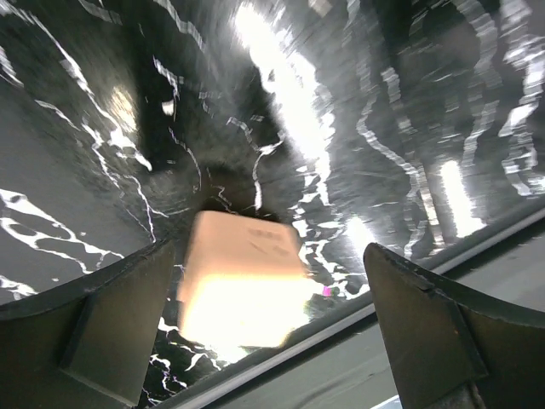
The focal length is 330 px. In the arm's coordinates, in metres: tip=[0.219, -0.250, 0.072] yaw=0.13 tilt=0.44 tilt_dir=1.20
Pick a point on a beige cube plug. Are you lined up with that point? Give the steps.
Beige cube plug: at (243, 291)
Going straight down, the gripper lands at: (247, 191)
Gap right in the picture ≈ -0.011 m
Gap up in the picture ≈ -0.026 m
Picture right, in the arm's axes = (cos(yaw), sin(yaw)) = (cos(0.13), sin(0.13)) = (0.992, 0.130)
Picture up, in the arm's axes = (-sin(yaw), cos(yaw)) = (-0.130, 0.992)
Move = gap right · picture right + gap up · picture up = -0.011 · (0.992, 0.130) + (-0.026) · (-0.130, 0.992) = (-0.008, -0.027) m
Target = tip + move = (0.219, -0.250) + (-0.008, -0.027) = (0.211, -0.277) m
Length of the move = √((-0.008)² + (-0.027)²) = 0.028 m
Lined up (within 0.02 m)? 0.028 ≥ 0.02, so no
